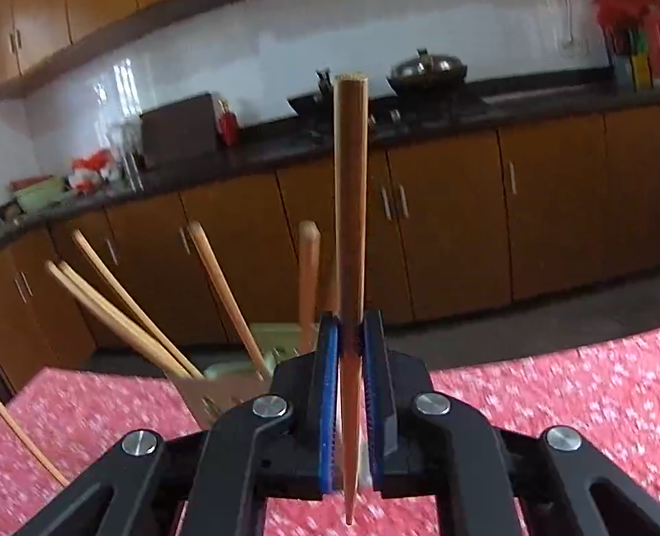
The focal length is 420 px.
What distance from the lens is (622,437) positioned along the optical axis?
0.960 feet

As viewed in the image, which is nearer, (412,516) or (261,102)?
(412,516)

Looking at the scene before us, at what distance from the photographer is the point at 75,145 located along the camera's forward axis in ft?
6.76

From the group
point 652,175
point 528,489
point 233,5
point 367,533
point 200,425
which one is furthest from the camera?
point 233,5

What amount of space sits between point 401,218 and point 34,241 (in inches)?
61.35

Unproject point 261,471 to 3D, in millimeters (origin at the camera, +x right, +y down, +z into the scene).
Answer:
(-13, 37, 70)

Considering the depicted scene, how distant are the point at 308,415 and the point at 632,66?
203.8 centimetres

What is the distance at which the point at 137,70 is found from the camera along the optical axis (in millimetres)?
1851

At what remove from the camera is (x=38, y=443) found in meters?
0.43

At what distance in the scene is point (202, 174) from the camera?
1.47m

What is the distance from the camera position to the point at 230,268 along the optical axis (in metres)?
1.57

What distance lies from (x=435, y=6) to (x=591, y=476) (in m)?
1.97

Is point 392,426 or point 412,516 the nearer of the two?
point 392,426

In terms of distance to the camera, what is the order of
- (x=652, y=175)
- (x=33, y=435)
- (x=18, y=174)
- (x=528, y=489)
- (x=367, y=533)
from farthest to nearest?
1. (x=18, y=174)
2. (x=652, y=175)
3. (x=33, y=435)
4. (x=367, y=533)
5. (x=528, y=489)

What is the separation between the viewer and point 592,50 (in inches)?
59.97

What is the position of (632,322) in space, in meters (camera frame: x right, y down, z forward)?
(1.099, 0.236, 1.253)

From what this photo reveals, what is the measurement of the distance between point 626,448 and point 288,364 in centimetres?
35.0

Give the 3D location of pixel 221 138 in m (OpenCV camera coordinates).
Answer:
(-0.520, -0.601, 1.890)

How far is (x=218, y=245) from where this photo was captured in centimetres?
153.5

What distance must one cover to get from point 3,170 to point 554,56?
299.5 cm

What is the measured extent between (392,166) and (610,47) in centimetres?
127.9

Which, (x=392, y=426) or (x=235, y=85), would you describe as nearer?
(x=392, y=426)

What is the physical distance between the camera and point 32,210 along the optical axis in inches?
72.53
